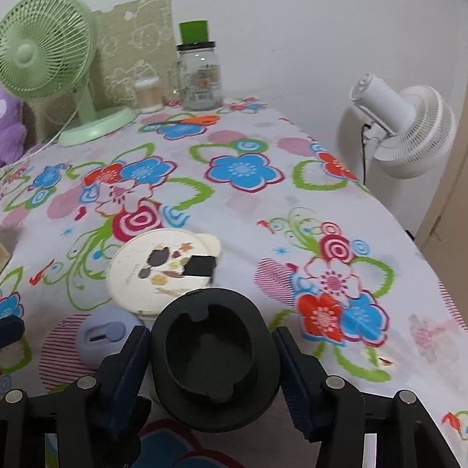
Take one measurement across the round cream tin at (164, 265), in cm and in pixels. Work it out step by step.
True size: about 8.2 cm
Opposite edges: (112, 299), (212, 235)
Apparent size = sqrt((212 - 112)^2 + (299 - 235)^2) = 119 px
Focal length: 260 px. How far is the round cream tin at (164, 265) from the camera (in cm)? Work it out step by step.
Depth = focal length * true size / apparent size = 260 * 8.2 / 119 = 17.9 cm
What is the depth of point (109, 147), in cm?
35.1
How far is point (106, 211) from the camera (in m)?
0.231
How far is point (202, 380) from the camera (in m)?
0.092
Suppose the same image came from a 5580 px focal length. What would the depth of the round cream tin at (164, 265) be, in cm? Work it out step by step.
Depth = focal length * true size / apparent size = 5580 * 8.2 / 119 = 384.5 cm
